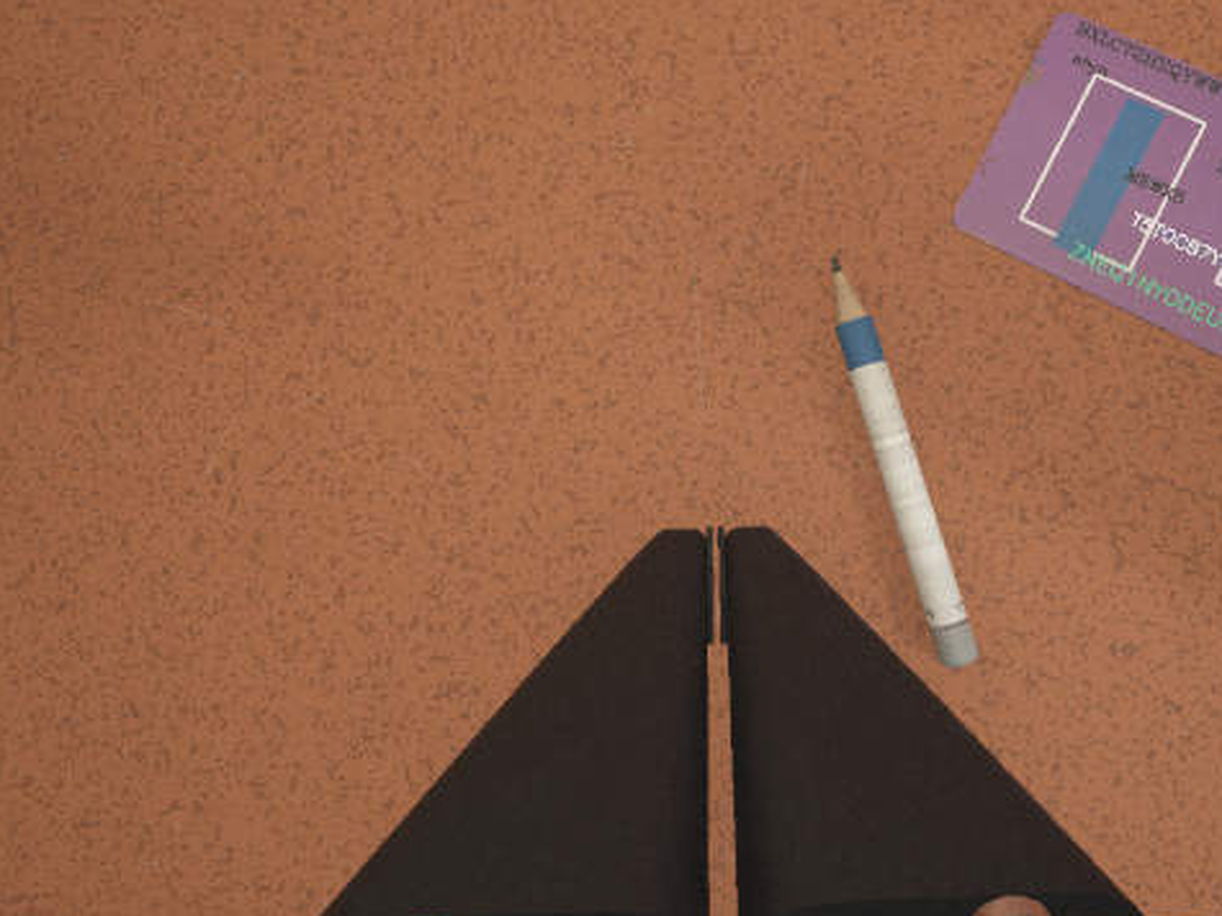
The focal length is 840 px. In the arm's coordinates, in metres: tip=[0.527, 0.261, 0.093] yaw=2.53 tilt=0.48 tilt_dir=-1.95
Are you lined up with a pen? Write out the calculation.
Pen: at (901, 477)
Where the gripper would land: (750, 515)
Offset right in the image ≈ 0.031 m
Offset up in the image ≈ 0.007 m
Image right, in the arm's axes = (cos(yaw), sin(yaw)) = (cos(2.53), sin(2.53)) = (-0.819, 0.574)
Image up, in the arm's axes = (-sin(yaw), cos(yaw)) = (-0.574, -0.819)
Move = offset right × image right + offset up × image up = 0.031 × (-0.819, 0.574) + 0.007 × (-0.574, -0.819) = (-0.029, 0.012) m
Goal = tip + move = (0.527, 0.261) + (-0.029, 0.012) = (0.498, 0.273) m
Distance to move = √((-0.029)² + 0.012²) = 0.031 m
Lined up (within 0.02 m)? 0.031 ≥ 0.02, so no
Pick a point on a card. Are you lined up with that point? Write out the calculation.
Card: at (1197, 207)
Where the gripper would land: (750, 515)
Offset right in the image ≈ 0.096 m
Offset up in the image ≈ 0.063 m
Image right, in the arm's axes = (cos(yaw), sin(yaw)) = (cos(2.53), sin(2.53)) = (-0.819, 0.574)
Image up, in the arm's axes = (-sin(yaw), cos(yaw)) = (-0.574, -0.819)
Move = offset right × image right + offset up × image up = 0.096 × (-0.819, 0.574) + 0.063 × (-0.574, -0.819) = (-0.115, 0.004) m
Goal = tip + move = (0.527, 0.261) + (-0.115, 0.004) = (0.412, 0.265) m
Distance to move = √((-0.115)² + 0.004²) = 0.115 m
Lined up (within 0.02 m)? 0.115 ≥ 0.02, so no
